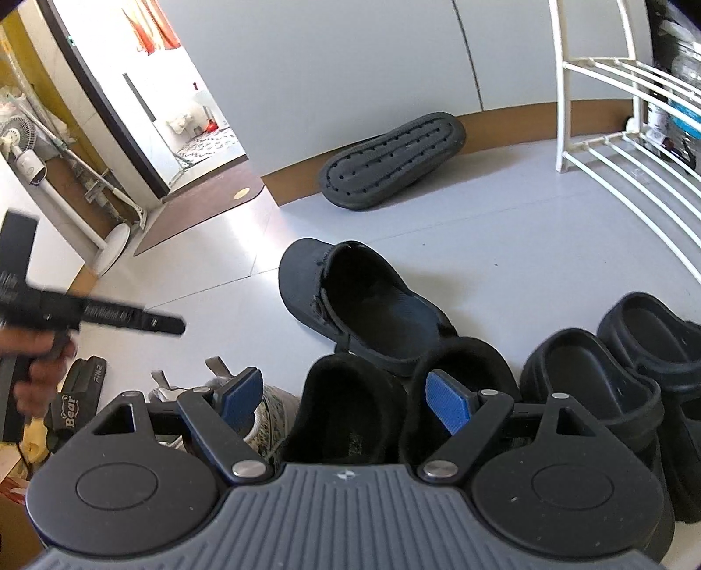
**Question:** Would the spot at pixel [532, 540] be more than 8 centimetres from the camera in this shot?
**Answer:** no

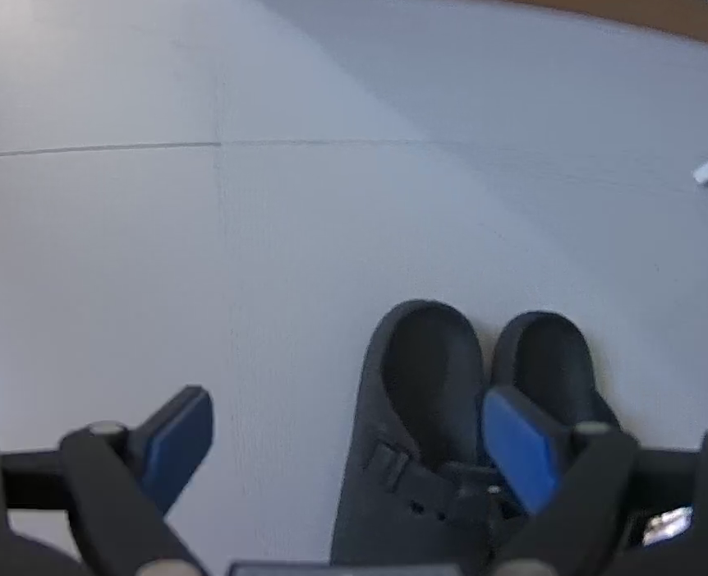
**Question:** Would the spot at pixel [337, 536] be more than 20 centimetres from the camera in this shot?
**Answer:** yes

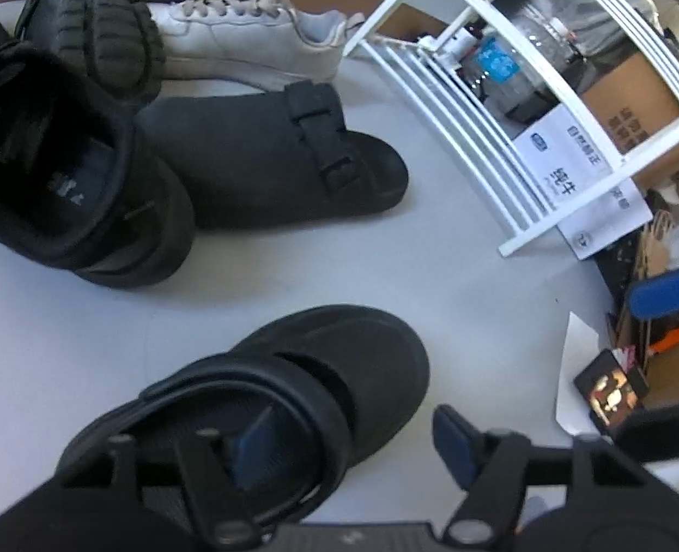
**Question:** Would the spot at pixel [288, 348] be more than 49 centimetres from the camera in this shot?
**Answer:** no

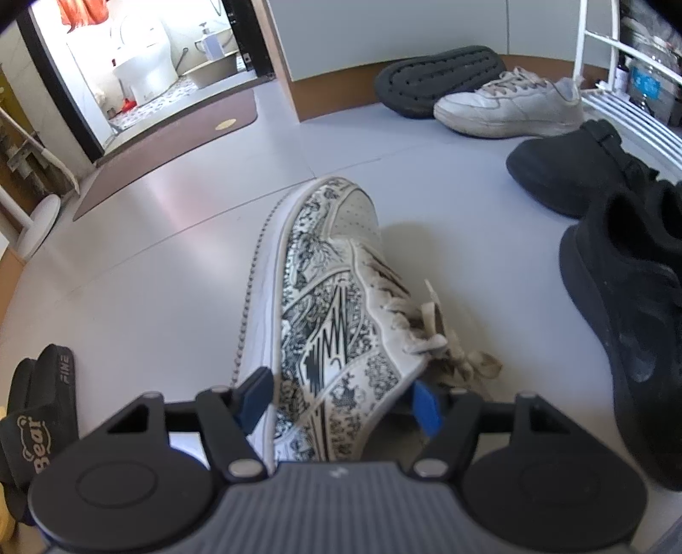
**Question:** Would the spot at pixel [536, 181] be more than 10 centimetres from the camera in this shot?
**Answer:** yes

